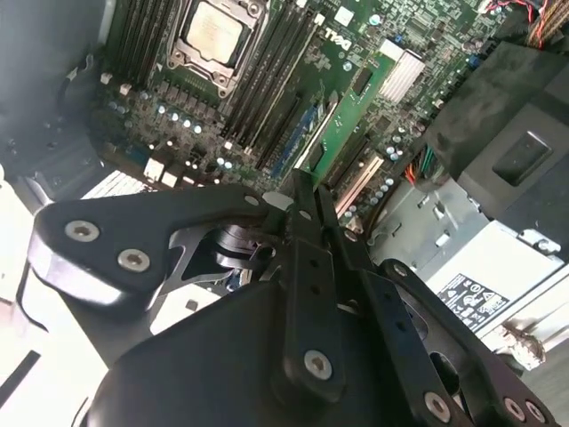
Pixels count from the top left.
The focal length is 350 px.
- The spot at pixel (461, 221) vs the stick at pixel (351, 111), which is nearer the lens?
- Between the stick at pixel (351, 111) and the spot at pixel (461, 221), the nearer to the camera turns out to be the stick at pixel (351, 111).
- Estimate depth: the spot at pixel (324, 199).
- Along the camera's viewing axis, the spot at pixel (324, 199) is 14.9 cm out.
- Depth estimate for the spot at pixel (526, 85), please.
- In camera coordinates, the spot at pixel (526, 85) has a depth of 23.2 cm.
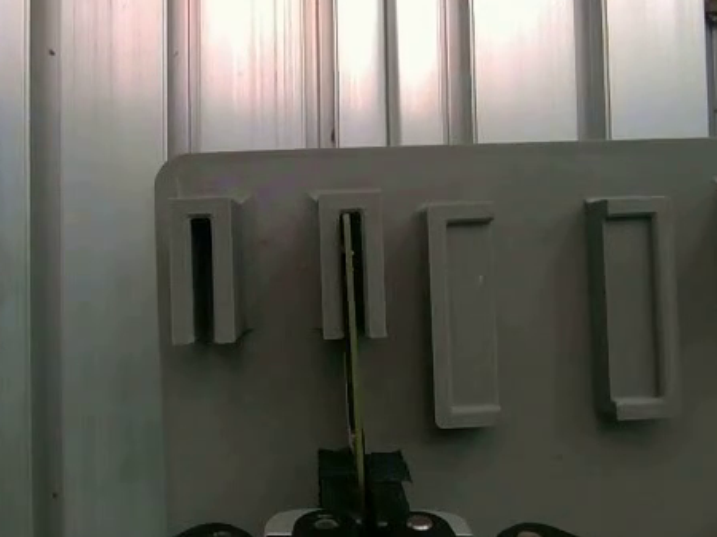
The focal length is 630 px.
- Estimate depth: the ram at pixel (352, 303).
- Along the camera's viewing axis, the ram at pixel (352, 303) is 15.4 cm out.
- Depth estimate for the tabletop at pixel (129, 51), please.
- In camera coordinates, the tabletop at pixel (129, 51) has a depth of 17.5 cm.
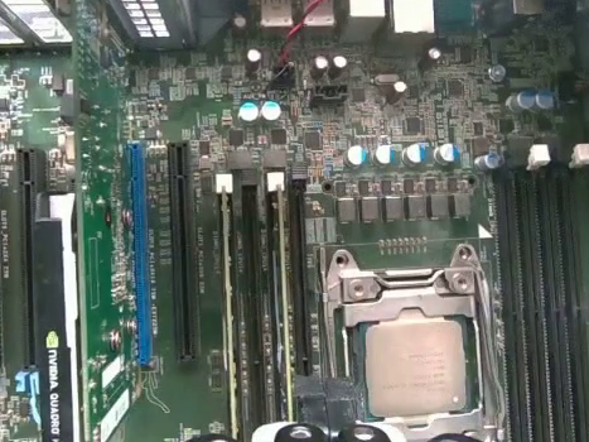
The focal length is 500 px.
- Estimate depth: the CPU socket at pixel (413, 354).
- Along the camera's viewing axis, the CPU socket at pixel (413, 354) is 21.5 cm out.
- Depth estimate for the spot at pixel (447, 347), please.
- In camera coordinates, the spot at pixel (447, 347) has a depth of 21.6 cm.
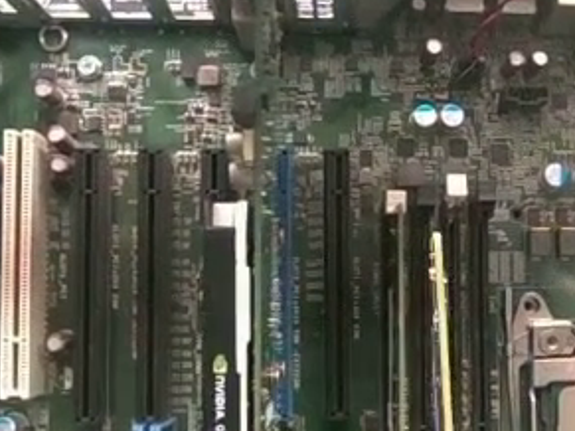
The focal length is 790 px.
- Estimate depth: the spot at pixel (301, 171).
- Along the camera's viewing axis, the spot at pixel (301, 171) is 27.4 cm out.
- Depth estimate for the spot at pixel (224, 206), please.
- In camera coordinates, the spot at pixel (224, 206) has a depth of 21.1 cm.
